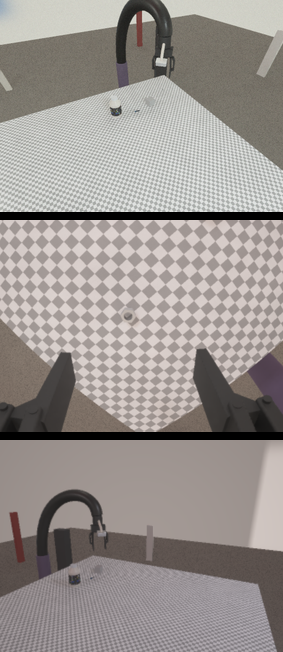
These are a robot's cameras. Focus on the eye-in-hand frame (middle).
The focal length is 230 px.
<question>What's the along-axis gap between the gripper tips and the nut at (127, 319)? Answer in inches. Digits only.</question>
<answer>3.6</answer>
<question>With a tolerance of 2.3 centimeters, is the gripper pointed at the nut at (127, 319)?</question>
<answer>yep</answer>
